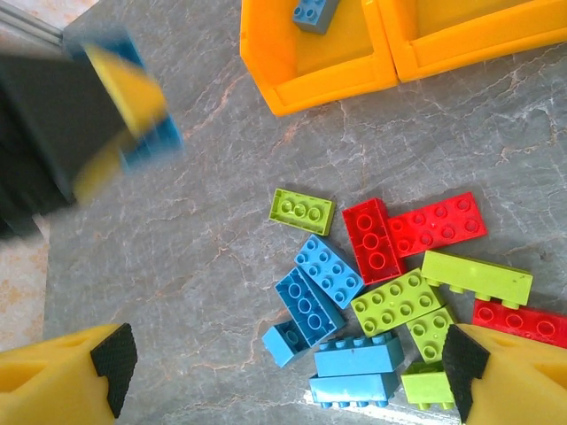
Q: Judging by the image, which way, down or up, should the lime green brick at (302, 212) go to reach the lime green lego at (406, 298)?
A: Down
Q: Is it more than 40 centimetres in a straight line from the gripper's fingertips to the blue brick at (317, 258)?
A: No
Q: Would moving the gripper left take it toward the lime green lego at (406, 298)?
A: No
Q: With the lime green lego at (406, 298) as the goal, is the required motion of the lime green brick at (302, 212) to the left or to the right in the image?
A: Right
